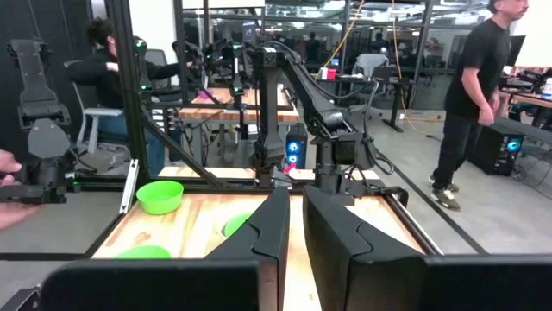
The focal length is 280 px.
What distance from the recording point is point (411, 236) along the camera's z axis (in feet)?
2.06

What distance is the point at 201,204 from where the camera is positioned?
75.5 cm

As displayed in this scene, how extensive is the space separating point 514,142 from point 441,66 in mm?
1845

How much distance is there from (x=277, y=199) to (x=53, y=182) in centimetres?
50.2

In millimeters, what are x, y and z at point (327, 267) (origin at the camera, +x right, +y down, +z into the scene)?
(14, 30, 77)

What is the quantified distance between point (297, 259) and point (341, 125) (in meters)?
0.29

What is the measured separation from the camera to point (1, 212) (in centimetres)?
41.4

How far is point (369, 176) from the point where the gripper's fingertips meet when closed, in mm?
813

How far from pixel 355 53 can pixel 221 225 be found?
156.90 inches

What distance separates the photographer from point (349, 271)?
0.06m

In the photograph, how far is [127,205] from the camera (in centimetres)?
69.9

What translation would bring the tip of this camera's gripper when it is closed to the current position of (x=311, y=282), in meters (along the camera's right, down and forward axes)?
(0.053, 0.207, 0.393)

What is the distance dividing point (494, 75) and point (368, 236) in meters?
2.32

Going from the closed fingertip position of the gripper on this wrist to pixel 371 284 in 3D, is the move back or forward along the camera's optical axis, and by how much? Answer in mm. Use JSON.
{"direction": "back", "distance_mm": 58}

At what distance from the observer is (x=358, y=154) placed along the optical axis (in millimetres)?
550

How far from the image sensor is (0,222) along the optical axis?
41.3cm

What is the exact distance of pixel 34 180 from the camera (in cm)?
44.0

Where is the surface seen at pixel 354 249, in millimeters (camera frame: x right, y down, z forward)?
(17, 20, 61)

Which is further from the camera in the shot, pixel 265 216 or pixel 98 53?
pixel 98 53

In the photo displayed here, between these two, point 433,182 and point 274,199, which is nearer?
point 274,199

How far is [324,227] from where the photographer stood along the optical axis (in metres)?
0.08

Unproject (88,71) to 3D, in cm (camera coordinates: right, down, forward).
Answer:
(-125.7, -57.0, 185.0)

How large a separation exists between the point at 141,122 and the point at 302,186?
0.48 m

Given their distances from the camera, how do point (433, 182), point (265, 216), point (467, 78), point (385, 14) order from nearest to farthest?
point (265, 216) → point (467, 78) → point (433, 182) → point (385, 14)

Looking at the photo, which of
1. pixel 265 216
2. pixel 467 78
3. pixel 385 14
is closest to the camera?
pixel 265 216

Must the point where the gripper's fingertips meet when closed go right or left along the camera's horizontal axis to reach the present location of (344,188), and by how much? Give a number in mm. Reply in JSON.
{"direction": "right", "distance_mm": 126}

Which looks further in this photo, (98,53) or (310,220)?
(98,53)
